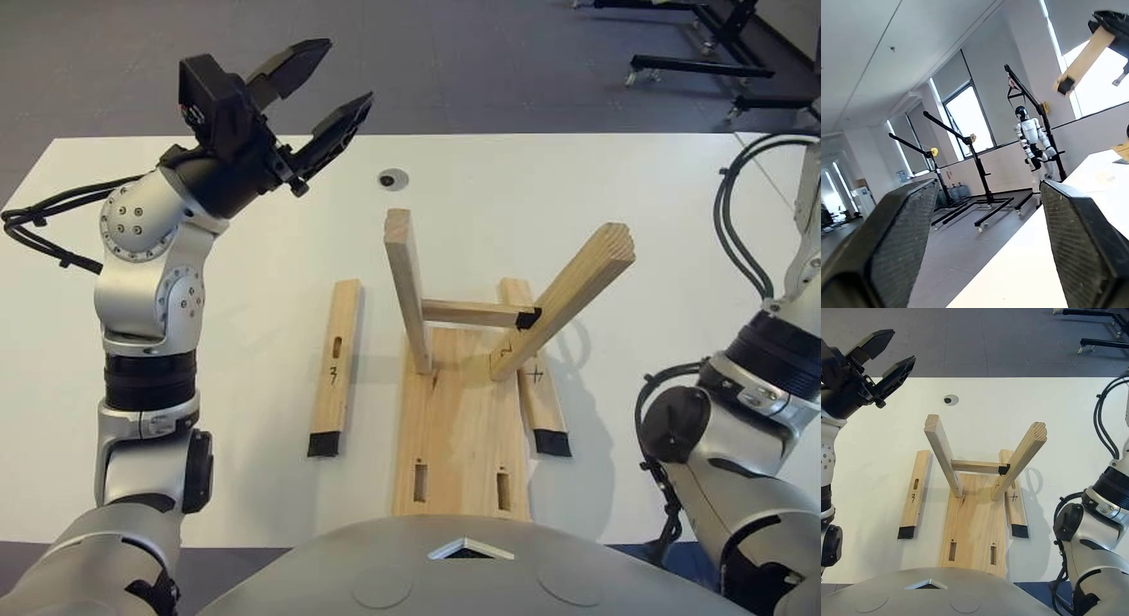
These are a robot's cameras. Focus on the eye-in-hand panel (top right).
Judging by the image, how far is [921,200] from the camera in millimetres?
81

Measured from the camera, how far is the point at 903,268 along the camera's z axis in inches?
2.76

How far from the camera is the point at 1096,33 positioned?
0.248 metres

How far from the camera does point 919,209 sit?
0.078 m

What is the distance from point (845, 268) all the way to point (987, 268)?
520 mm

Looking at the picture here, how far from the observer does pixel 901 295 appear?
70mm

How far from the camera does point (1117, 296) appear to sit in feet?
0.181

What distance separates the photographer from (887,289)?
2.53 inches

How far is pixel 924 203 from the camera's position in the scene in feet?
0.277

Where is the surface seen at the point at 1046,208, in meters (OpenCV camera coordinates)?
(0.035, 0.026, 0.091)

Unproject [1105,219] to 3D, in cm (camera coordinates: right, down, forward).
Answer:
(4.4, 2.2, 6.1)

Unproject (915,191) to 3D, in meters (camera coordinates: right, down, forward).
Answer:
(-0.023, 0.015, 0.077)

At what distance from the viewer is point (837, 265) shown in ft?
0.181
